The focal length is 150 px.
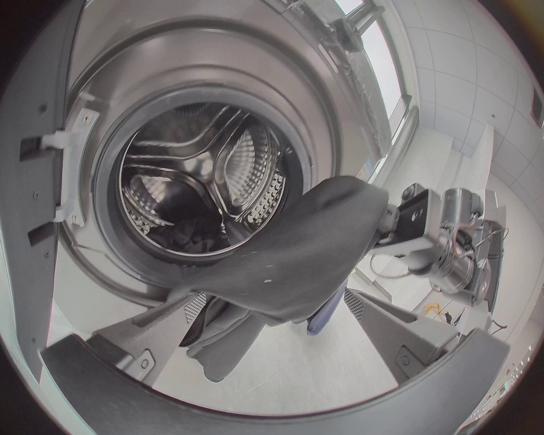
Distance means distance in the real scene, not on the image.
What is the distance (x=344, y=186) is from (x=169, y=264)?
0.996 ft

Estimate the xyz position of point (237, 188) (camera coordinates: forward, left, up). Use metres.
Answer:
(0.512, 0.120, 0.099)

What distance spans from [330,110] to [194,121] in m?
0.347

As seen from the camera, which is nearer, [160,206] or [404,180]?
[160,206]

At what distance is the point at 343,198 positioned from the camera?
11.4cm

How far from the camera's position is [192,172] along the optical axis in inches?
15.20

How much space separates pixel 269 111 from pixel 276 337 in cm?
74.7

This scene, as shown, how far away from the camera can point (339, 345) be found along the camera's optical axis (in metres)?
0.614

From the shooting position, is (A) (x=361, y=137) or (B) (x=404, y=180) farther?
(B) (x=404, y=180)

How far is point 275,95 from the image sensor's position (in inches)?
5.59

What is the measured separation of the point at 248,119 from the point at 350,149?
1.057 feet

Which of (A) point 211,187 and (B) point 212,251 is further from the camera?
(A) point 211,187

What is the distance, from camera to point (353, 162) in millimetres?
263

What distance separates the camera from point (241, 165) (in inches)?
18.54

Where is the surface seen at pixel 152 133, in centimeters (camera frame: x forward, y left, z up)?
(28.7, 31.2, 21.9)

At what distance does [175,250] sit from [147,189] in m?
0.240

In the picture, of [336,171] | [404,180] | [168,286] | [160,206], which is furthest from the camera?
[404,180]

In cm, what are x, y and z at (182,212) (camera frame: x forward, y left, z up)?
(44.3, 29.3, 1.4)

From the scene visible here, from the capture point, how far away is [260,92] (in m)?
0.131

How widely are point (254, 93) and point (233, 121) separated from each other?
0.305 metres

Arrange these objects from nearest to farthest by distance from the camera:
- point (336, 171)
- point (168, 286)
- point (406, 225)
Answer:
point (406, 225) → point (168, 286) → point (336, 171)

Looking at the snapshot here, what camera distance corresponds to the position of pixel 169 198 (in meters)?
0.404

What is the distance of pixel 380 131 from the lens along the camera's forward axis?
243 mm
